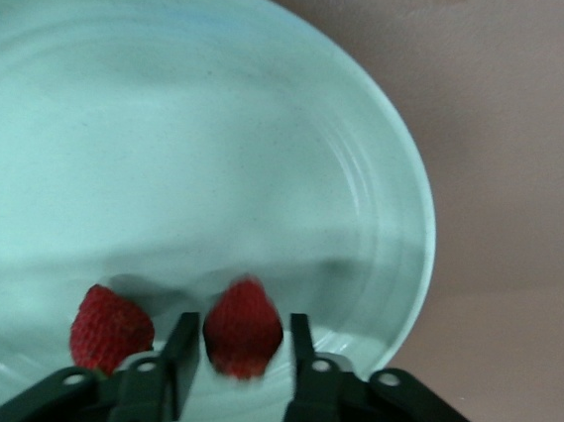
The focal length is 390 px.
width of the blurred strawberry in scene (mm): 29
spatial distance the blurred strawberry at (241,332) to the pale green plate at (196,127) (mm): 74
